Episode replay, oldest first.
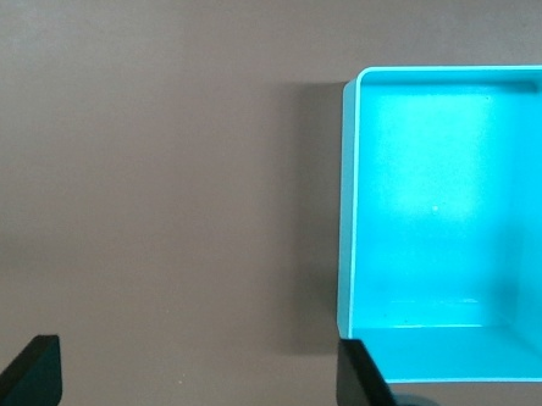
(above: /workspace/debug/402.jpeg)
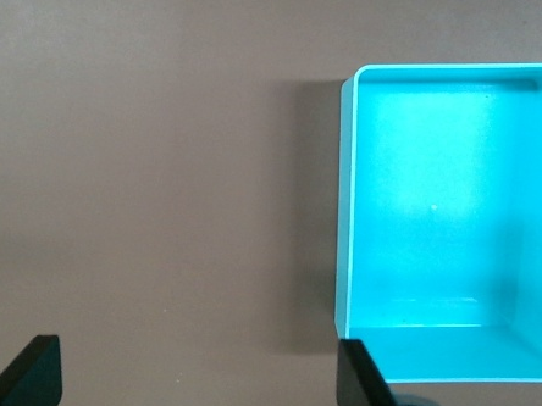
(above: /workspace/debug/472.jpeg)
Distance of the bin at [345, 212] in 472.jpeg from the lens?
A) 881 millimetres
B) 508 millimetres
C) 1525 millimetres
B)
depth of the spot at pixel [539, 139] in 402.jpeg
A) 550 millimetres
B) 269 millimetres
A)
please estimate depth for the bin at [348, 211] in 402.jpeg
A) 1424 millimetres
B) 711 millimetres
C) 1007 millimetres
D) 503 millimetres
D)
